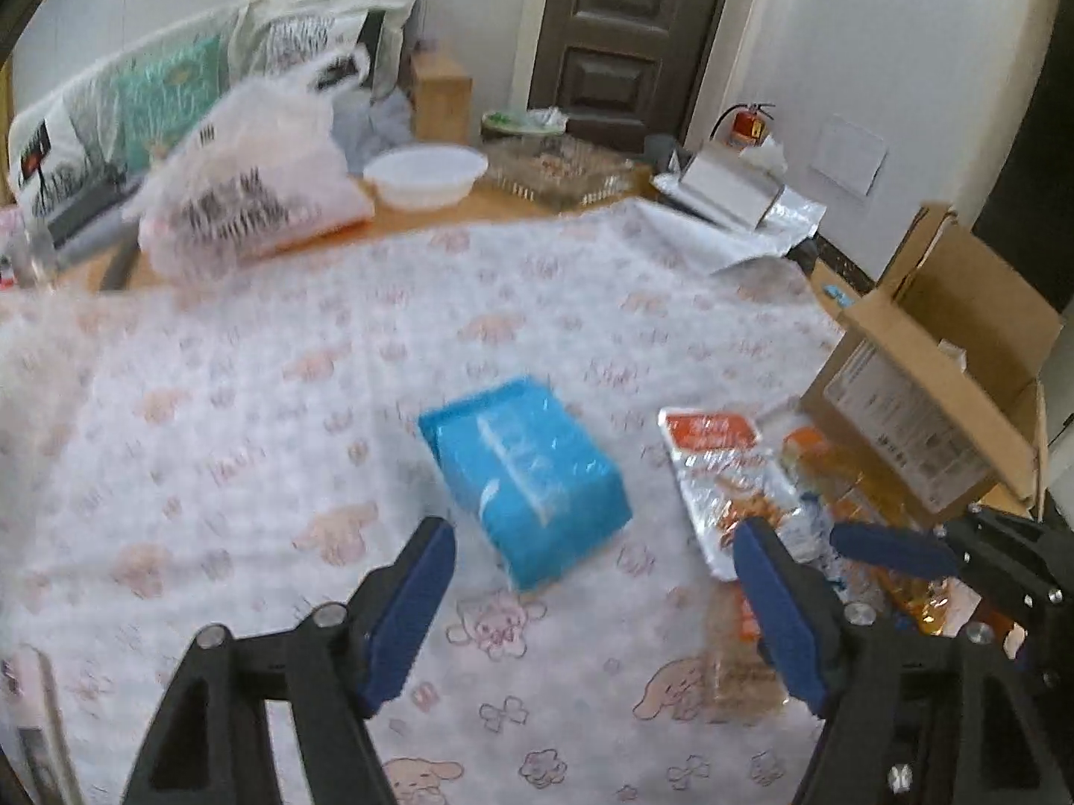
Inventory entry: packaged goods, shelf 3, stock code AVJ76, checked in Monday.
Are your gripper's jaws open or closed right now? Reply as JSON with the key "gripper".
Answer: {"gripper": "open"}
depth from camera for the white bowl at <426, 177>
Report lengths in inches. Answer in JSON.
Answer: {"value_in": 18}
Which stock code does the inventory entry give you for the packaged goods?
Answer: The stock code is AVJ76.
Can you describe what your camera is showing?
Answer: My gripper is over a table covered in a cartoon-print cloth, with a blue packet, some snack-like packets and an open cardboard box on it, and a bowl, a plastic bag and a dark door farther back.
Depth-wise, the tablecloth at <299, 419> or the blue wrapped pack at <526, 478>: which comes first? Answer in JSON.
Answer: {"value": "blue wrapped pack"}
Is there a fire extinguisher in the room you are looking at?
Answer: Yes, there is.
